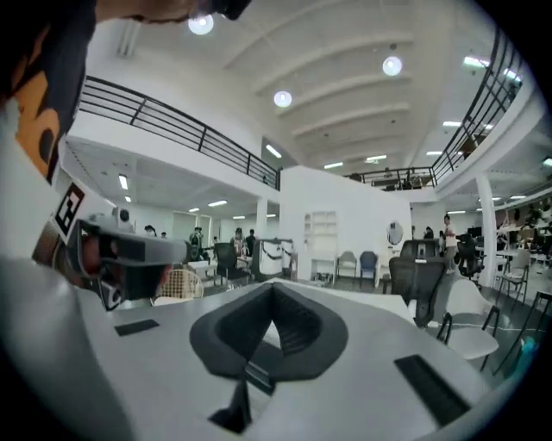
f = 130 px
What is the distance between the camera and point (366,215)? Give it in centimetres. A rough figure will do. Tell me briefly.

From where the picture was taken, point (366,215) is about 294 centimetres away.

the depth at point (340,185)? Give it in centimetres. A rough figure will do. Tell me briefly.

Measured from the camera, point (340,185) is 338 centimetres away.

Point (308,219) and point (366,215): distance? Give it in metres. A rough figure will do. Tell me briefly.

In the real scene, point (308,219) and point (366,215) are separated by 1.57 metres, point to point.

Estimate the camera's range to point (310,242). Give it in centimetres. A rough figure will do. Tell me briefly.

From where the picture was taken, point (310,242) is about 353 centimetres away.

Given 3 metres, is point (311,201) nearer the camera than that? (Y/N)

N

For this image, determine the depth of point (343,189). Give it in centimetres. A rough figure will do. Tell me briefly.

In this image, the depth of point (343,189) is roughly 332 centimetres.

